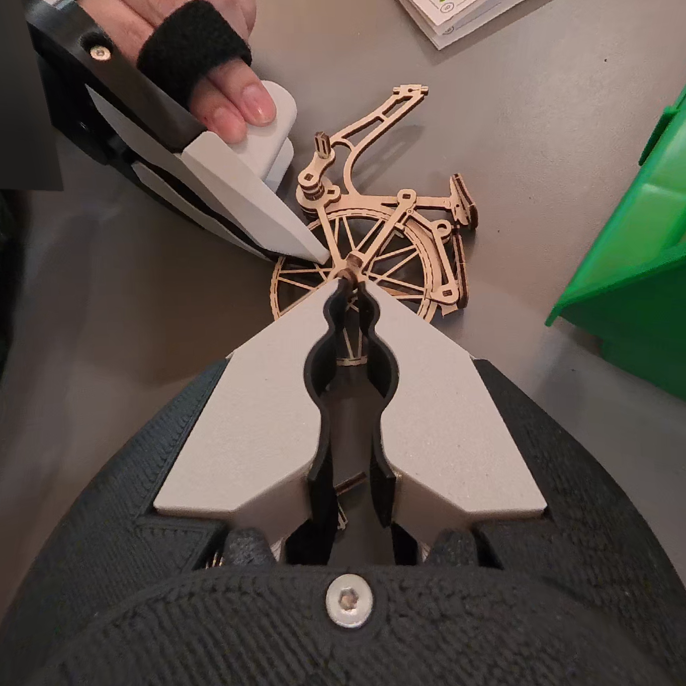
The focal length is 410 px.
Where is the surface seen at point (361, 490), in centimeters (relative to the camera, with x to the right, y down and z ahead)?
(0.8, 5.4, 15.3)

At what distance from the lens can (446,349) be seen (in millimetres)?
98

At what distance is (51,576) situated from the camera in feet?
0.196

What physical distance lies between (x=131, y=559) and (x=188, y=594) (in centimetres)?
1.4

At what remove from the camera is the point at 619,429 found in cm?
13.2

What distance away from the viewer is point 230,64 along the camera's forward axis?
147mm

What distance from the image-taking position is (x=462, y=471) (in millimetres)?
71

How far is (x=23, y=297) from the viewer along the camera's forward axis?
0.241 m

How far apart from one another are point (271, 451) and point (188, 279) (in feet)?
0.507

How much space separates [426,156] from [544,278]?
0.254ft

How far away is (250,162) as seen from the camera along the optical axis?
15.7cm

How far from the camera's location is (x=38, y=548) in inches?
7.58

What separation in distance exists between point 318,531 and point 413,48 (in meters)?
0.229

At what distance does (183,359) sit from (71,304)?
0.284 feet

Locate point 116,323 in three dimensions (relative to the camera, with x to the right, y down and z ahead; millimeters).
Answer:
(-116, -11, 213)

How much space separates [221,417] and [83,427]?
15.8cm

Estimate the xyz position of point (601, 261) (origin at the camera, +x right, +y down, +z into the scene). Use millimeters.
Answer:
(65, -20, 98)

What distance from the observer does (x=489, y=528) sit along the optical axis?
0.063 m
